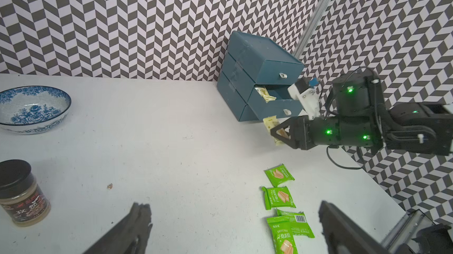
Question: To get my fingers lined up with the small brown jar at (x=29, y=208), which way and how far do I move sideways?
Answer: 28 cm to the left.

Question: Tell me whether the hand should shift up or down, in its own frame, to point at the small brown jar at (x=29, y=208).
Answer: Down.

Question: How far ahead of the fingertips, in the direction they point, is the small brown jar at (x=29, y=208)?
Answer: 10 cm.

